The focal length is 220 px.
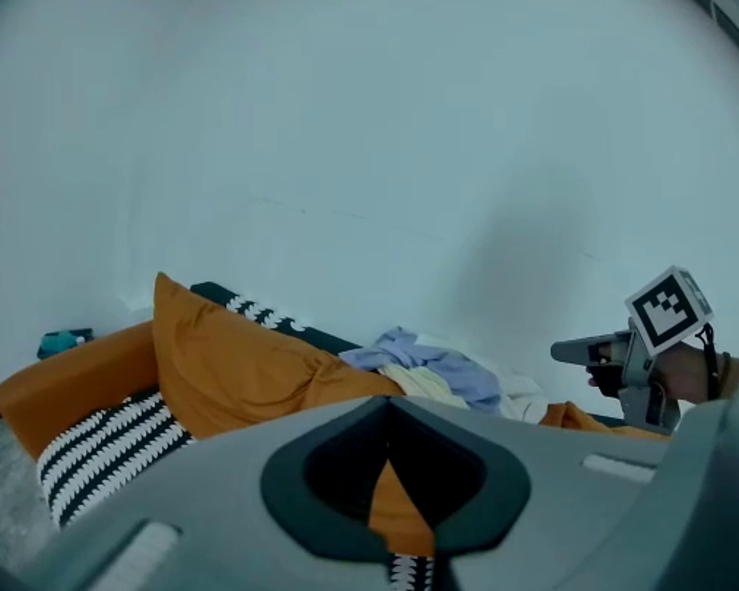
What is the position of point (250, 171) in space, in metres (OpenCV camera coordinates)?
(-0.331, -0.337, 0.524)

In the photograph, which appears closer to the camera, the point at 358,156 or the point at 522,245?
the point at 522,245

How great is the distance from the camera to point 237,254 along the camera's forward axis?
59.2 cm

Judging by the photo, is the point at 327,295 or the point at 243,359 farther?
the point at 327,295

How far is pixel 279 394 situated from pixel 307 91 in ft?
2.269

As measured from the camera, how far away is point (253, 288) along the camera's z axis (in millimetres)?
600

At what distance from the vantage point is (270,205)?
0.529m

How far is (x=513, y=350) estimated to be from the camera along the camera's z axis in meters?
0.441

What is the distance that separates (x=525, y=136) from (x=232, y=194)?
752 millimetres

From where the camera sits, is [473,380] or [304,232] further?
[304,232]

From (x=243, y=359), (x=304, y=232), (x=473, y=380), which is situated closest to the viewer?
(x=473, y=380)

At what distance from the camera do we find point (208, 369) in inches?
15.11

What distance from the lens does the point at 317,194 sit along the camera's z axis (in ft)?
1.607

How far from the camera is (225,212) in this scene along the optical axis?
0.575m

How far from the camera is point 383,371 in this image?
400 mm

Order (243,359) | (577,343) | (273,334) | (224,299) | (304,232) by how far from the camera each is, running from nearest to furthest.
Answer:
(577,343) < (243,359) < (273,334) < (304,232) < (224,299)

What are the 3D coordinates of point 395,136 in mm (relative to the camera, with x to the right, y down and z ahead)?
(51, -345, 413)

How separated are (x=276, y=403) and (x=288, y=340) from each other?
0.119 meters

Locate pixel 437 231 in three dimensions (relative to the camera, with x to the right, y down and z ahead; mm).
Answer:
(140, -134, 436)

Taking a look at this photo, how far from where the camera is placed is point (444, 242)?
1.434ft

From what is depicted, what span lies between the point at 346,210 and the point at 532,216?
401mm

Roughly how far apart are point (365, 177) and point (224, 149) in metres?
0.475

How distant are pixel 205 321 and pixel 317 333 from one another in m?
0.268
